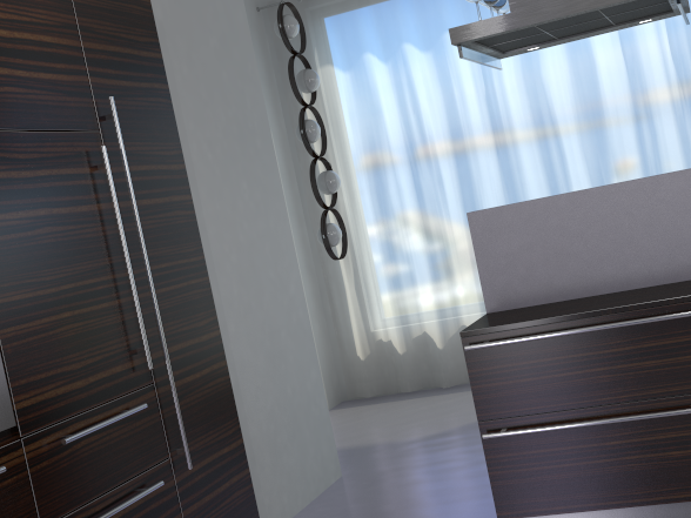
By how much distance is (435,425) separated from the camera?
21.4 feet

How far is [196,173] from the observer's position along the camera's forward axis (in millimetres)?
4854

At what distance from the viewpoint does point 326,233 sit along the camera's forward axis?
6657 millimetres

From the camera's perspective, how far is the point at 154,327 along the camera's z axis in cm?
419

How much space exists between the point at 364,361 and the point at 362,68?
219cm

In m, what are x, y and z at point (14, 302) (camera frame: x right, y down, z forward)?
(-1.08, 0.14, 3.46)

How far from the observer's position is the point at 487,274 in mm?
4497

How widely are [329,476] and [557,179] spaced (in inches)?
113

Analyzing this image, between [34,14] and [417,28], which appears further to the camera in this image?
[417,28]

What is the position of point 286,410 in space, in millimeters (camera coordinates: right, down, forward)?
(-296, 762, 5265)

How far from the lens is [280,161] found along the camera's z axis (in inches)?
308

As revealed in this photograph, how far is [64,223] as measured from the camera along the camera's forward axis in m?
3.77

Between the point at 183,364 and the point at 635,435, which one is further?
the point at 183,364

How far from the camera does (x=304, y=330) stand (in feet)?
18.5

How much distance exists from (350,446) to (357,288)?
171 centimetres

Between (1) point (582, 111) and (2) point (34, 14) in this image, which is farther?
(1) point (582, 111)

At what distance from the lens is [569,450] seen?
3971 mm

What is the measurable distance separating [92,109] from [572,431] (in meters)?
2.22

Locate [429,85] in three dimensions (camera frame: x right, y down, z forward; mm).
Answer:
(608, -1257, 7500)

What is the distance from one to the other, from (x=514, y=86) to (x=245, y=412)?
3506 millimetres

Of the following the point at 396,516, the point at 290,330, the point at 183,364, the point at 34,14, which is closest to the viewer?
the point at 34,14

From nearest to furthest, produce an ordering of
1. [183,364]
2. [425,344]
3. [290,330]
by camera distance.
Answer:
[183,364] < [290,330] < [425,344]

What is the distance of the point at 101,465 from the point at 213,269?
1.32 m
